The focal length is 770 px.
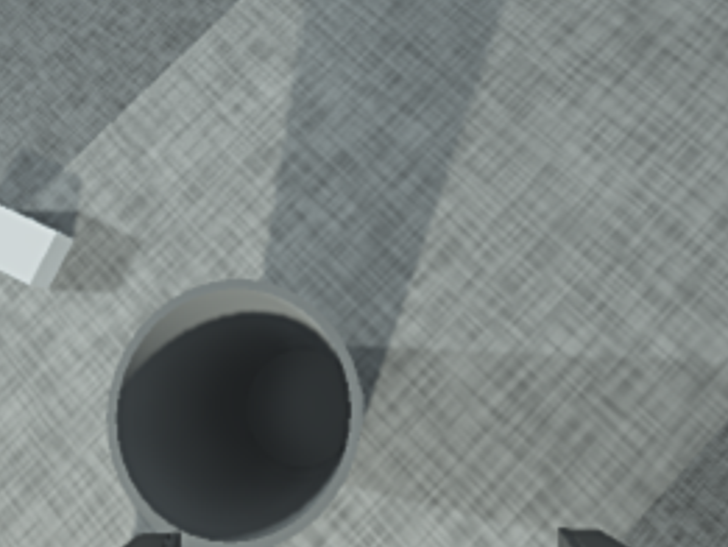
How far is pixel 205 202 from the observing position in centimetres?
35.5

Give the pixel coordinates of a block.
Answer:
(20, 246)

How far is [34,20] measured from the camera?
38.1 centimetres

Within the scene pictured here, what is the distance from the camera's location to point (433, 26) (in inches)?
14.03

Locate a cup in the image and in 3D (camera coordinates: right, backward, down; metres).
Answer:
(235, 417), at (-0.053, -0.322, 0.056)

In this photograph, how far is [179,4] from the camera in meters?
0.373

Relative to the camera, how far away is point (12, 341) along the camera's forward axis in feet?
1.164

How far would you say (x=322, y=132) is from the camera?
354 mm

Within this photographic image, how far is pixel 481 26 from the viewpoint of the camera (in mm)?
354
